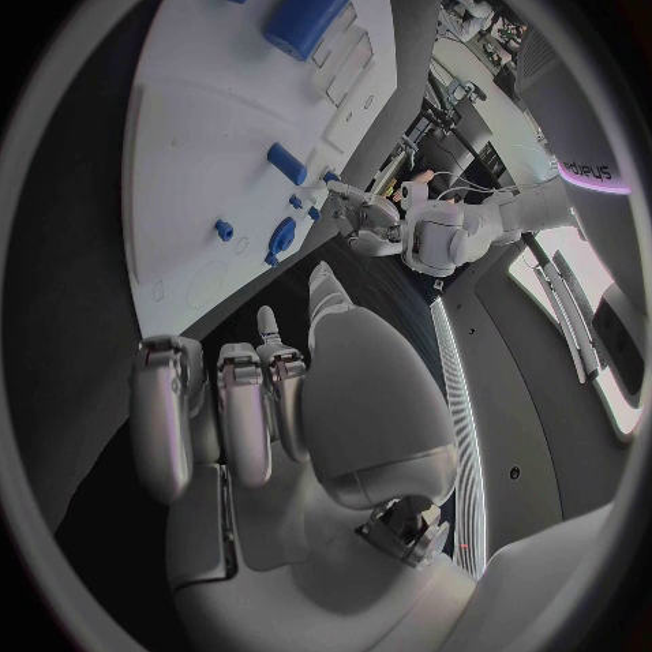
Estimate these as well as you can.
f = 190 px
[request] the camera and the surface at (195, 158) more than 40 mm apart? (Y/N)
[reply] Y
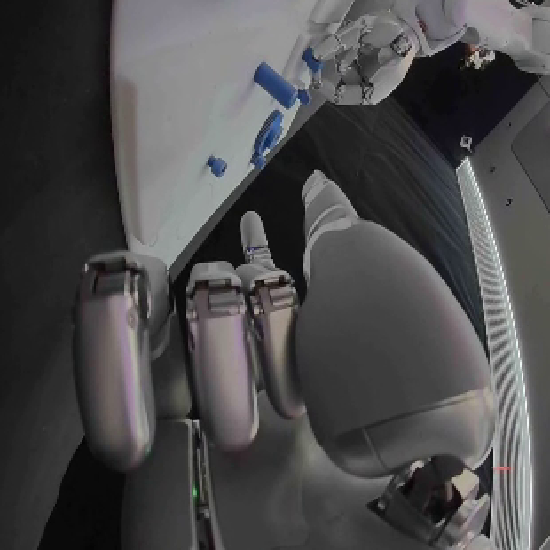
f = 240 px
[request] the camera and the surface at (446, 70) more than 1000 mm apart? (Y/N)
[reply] Y
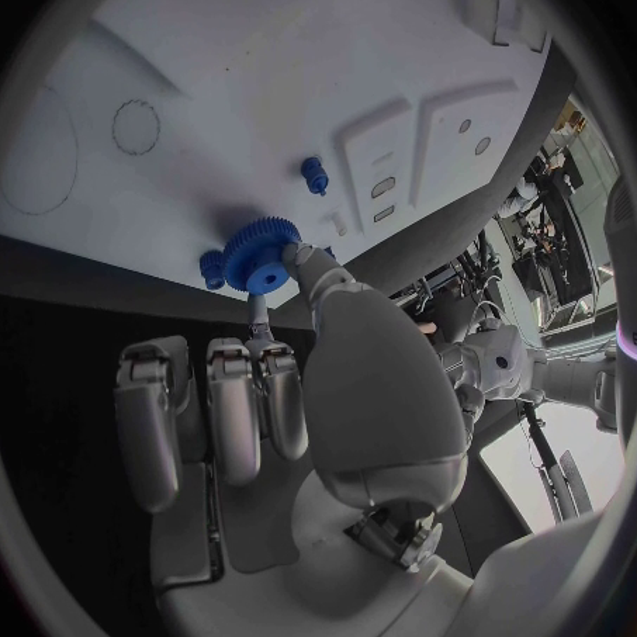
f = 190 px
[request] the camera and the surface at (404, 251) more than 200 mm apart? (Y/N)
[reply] Y
